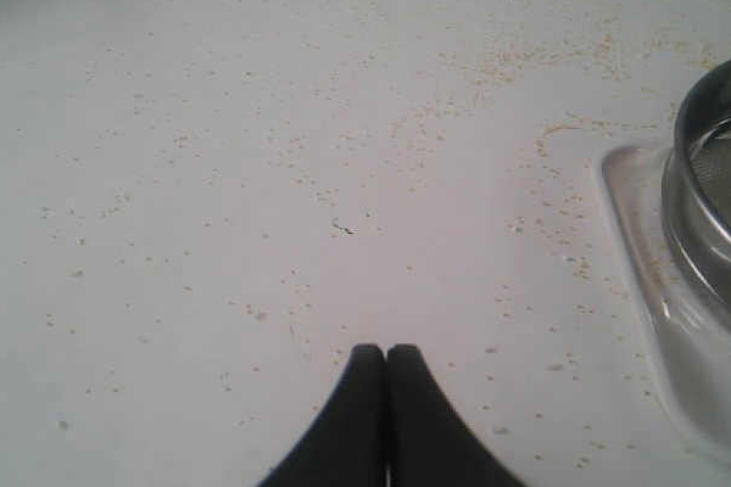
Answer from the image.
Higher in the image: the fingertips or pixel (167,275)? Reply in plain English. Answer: Pixel (167,275) is higher in the image.
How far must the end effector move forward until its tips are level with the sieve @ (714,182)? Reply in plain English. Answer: Along the gripper's pointing direction, the sieve @ (714,182) lies ahead of the fingertips by 21.5 cm.
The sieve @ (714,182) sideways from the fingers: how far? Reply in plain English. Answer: To be in line with the sieve @ (714,182), the fingertips should slide 18.2 cm to the right.
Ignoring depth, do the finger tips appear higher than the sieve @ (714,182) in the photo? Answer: No.
